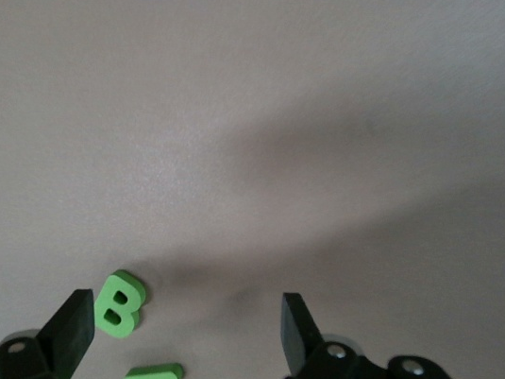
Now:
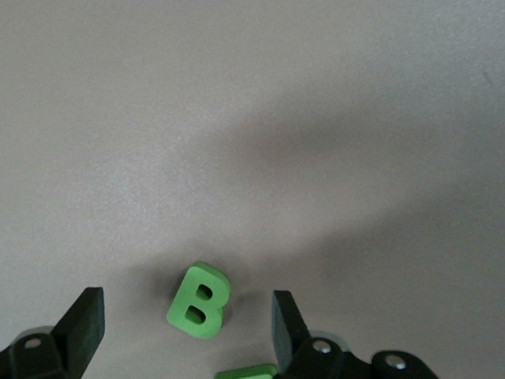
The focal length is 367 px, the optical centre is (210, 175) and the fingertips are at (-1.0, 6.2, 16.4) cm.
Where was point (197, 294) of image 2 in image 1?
[115, 299]
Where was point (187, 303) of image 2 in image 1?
[105, 306]
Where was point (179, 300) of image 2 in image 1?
[99, 303]
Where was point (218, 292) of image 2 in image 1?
[132, 298]
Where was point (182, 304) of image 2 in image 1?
[101, 307]
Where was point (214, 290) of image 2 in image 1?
[129, 296]
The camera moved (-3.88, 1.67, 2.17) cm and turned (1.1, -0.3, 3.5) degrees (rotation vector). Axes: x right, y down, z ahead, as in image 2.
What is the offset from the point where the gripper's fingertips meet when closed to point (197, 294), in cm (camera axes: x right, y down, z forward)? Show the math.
Match in image 1: (115, 299)
Lens distortion: small
Without the rotation = (115, 299) rotated by (-1.1, 0.3, -3.5) degrees = (124, 312)
Shift in x = 124 − 197 = -73 px
Pixels from centre = 124 − 210 = -86 px
Depth = (focal length × move right − pixels from centre × move ahead) ÷ shift = (367 × (-3.88) − (-86) × 2.17) ÷ (-73) = (-1423.96 − (-186.62)) ÷ (-73) = -1237.34 ÷ (-73) = 16.9 cm
Right of the camera = (x − centre x) × depth ÷ focal length = (197 − 210) × 16.9 ÷ 367 = -0.6 cm
Down from the camera = (y − centre y) × depth ÷ focal length = (294 − 175) × 16.9 ÷ 367 = 5.5 cm
From the fingertips = (right, down, depth) − fingertips = (-0.6, 5.5, 16.9) − (-1.0, 6.2, 16.4) = (0.4, -0.7, 0.5) cm
Between the fingers? yes
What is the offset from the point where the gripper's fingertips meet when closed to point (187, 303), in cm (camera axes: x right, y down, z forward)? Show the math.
Match in image 1: (105, 306)
Lens distortion: small
Without the rotation = (105, 306) rotated by (-1.1, 0.3, -3.5) degrees = (115, 320)
Shift in x = 115 − 187 = -72 px
Pixels from centre = 115 − 210 = -95 px
Depth = (focal length × move right − pixels from centre × move ahead) ÷ shift = (367 × (-3.88) − (-95) × 2.17) ÷ (-72) = (-1423.96 − (-206.15)) ÷ (-72) = -1217.81 ÷ (-72) = 16.9 cm
Right of the camera = (x − centre x) × depth ÷ focal length = (187 − 210) × 16.9 ÷ 367 = -1.1 cm
Down from the camera = (y − centre y) × depth ÷ focal length = (303 − 175) × 16.9 ÷ 367 = 5.9 cm
From the fingertips = (right, down, depth) − fingertips = (-1.1, 5.9, 16.9) − (-1.0, 6.2, 16.4) = (-0.1, -0.3, 0.5) cm
Between the fingers? yes
